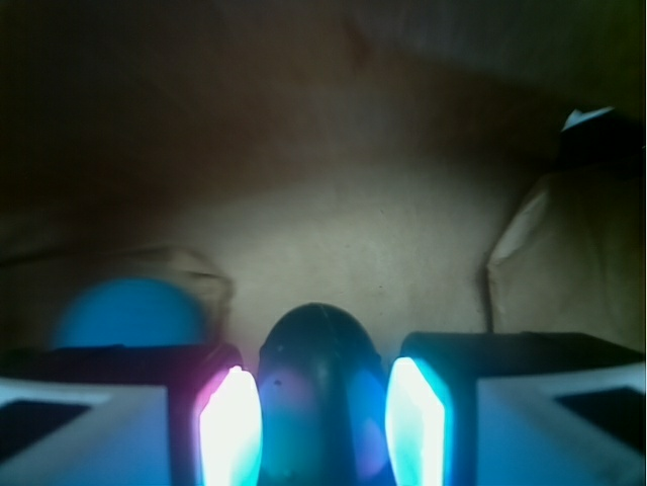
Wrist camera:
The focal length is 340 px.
Need depth of the point at 167,249 from the camera. Use m. Number only.
0.115
Estimate the camera's range to the point at 521,216. Use m. Number only.
0.119
What's the range from the camera to the point at 524,292? Use m. Number only.
0.115
